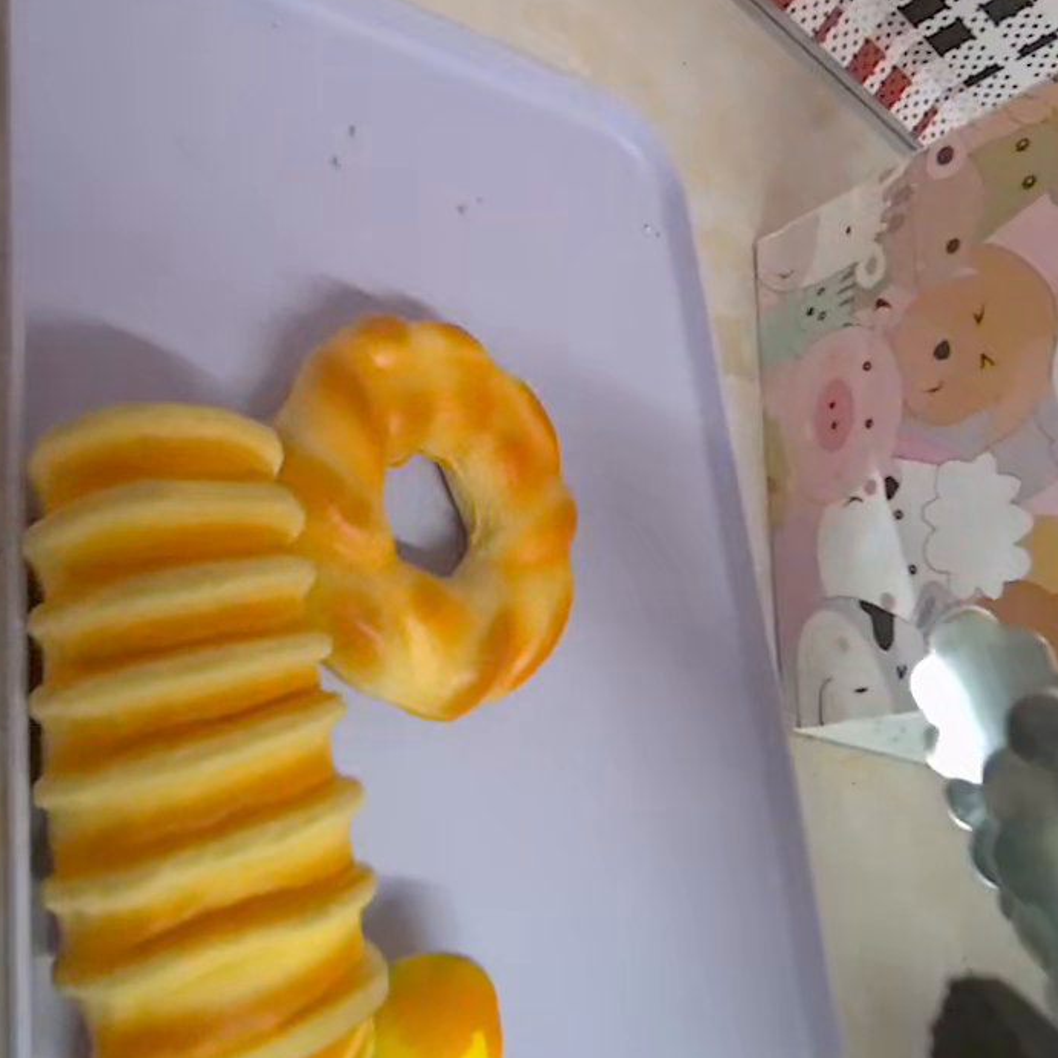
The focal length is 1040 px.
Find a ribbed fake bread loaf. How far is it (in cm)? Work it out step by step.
Position in the image: (222, 971)
Opposite edges: (45, 815), (336, 773)
Apparent size = sqrt((336 - 45)^2 + (815 - 773)^2) = 294 px
Real size: about 5.8 cm
Depth = focal length * real size / apparent size = 1040 * 5.8 / 294 = 20.5 cm
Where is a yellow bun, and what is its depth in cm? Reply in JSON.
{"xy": [395, 397], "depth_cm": 27.8}
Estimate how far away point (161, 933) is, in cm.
19.5
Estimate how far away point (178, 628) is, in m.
0.208
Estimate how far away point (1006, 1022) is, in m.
0.084
